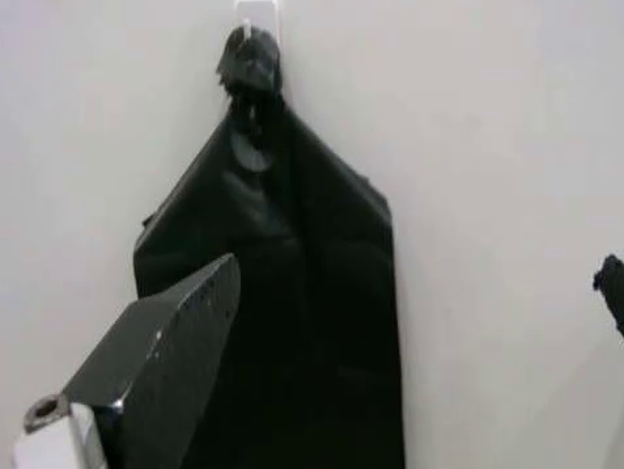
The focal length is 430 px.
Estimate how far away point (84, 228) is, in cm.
52.4
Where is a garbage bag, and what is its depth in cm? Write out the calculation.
Location: (305, 398)
Opposite edges: (135, 272), (393, 256)
Size in the image = √((393 - 135)² + (272 - 256)²) = 258 px
True size ≈ 29.2 cm
Depth = focal length × true size / size in the image = 430 × 29.2 / 258 = 48.7 cm
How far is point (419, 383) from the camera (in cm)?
53.5
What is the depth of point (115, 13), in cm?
48.4
